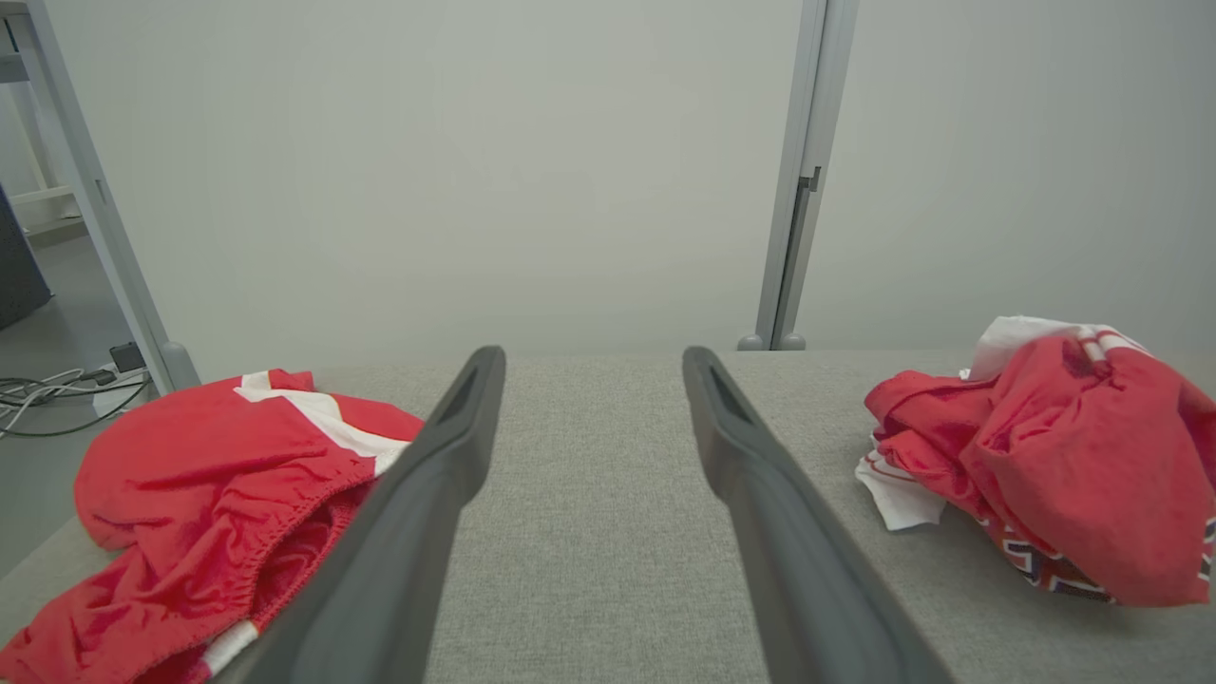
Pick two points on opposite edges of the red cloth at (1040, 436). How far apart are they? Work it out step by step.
Physical size ≈ 12.1 cm
Edges: (1040, 339), (1040, 587)
Size in pixels = 587 - 339 = 248 px
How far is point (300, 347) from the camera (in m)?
0.77
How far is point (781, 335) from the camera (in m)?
0.77
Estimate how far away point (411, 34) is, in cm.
57.4
